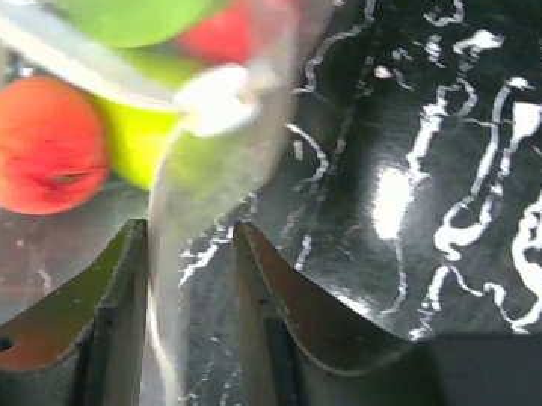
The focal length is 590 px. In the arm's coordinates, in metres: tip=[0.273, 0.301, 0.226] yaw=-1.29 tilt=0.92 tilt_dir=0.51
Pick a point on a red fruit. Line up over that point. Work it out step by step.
Red fruit: at (36, 156)
Where the gripper would land: (294, 196)
Gap right in the picture ≈ -0.110 m
Gap up in the picture ≈ 0.023 m
Picture right, in the arm's axes = (cos(yaw), sin(yaw)) = (cos(-1.29), sin(-1.29)) = (0.277, -0.961)
Picture up, in the arm's axes = (-sin(yaw), cos(yaw)) = (0.961, 0.277)
Move = gap right · picture right + gap up · picture up = -0.110 · (0.277, -0.961) + 0.023 · (0.961, 0.277) = (-0.008, 0.112) m
Target = tip + move = (0.273, 0.301) + (-0.008, 0.112) = (0.265, 0.413) m
Distance to move = √((-0.008)² + 0.112²) = 0.112 m
Already lined up (within 0.02 m)? 0.112 ≥ 0.02, so no
